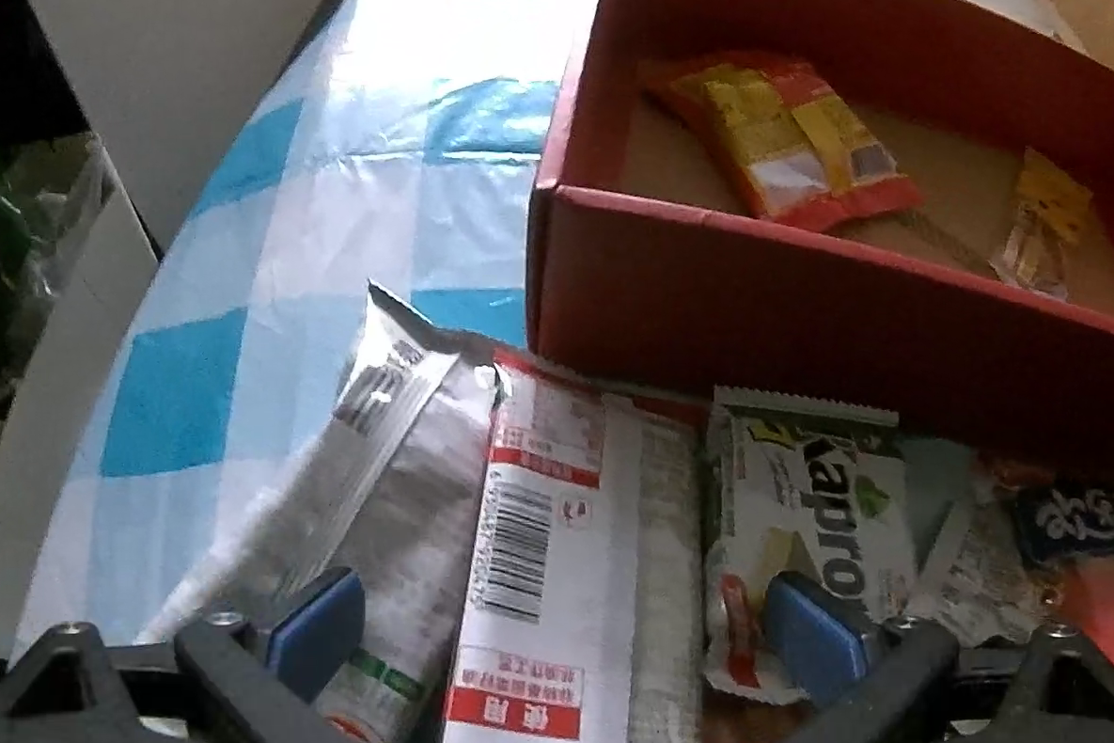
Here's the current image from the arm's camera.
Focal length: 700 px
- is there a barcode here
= yes
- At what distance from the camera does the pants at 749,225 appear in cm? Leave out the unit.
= can't see any pants
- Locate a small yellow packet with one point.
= 1041,212
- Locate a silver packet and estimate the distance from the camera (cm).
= 381,461, 15.5 centimeters
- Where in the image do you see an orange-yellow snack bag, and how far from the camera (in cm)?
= 783,133, 23.4 centimeters
